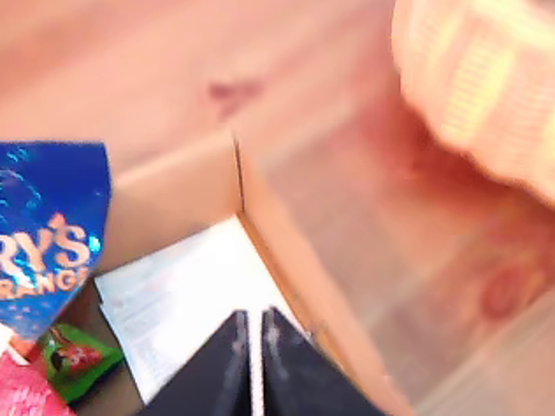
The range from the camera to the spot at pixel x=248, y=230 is 0.407 m.
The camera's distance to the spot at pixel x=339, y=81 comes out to 0.466 m.
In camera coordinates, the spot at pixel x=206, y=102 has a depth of 0.459 m.
